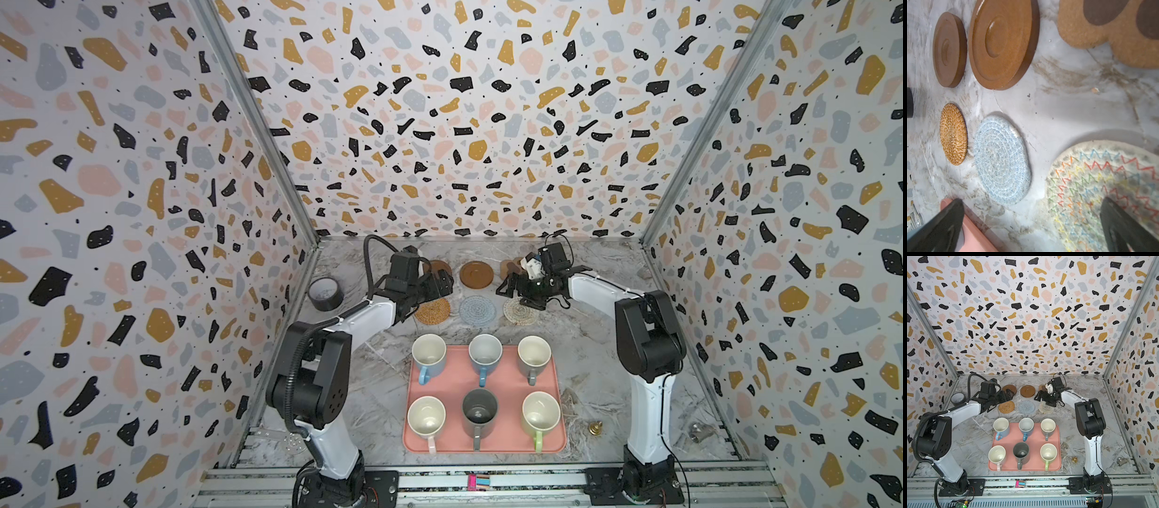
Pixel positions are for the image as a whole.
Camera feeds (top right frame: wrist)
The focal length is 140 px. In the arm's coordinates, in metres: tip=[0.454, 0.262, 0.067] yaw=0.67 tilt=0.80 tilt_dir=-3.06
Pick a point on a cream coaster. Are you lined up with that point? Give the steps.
Cream coaster: at (1127, 174)
Where the gripper would land if lowered vertically: (1059, 184)
Gap right in the picture ≈ 0.049 m
Gap up in the picture ≈ 0.020 m
Picture right, in the arm's axes = (cos(yaw), sin(yaw)) = (cos(0.67), sin(0.67)) = (0.784, 0.621)
Picture up, in the arm's axes = (-sin(yaw), cos(yaw)) = (-0.621, 0.784)
Move = gap right × picture right + gap up × picture up = 0.049 × (0.784, 0.621) + 0.020 × (-0.621, 0.784) = (0.026, 0.046) m
Target = tip + move = (0.454, 0.262) + (0.026, 0.046) = (0.480, 0.308) m
Length of the move = √(0.026² + 0.046²) = 0.053 m
Lined up (within 0.02 m)? 0.053 ≥ 0.02, so no
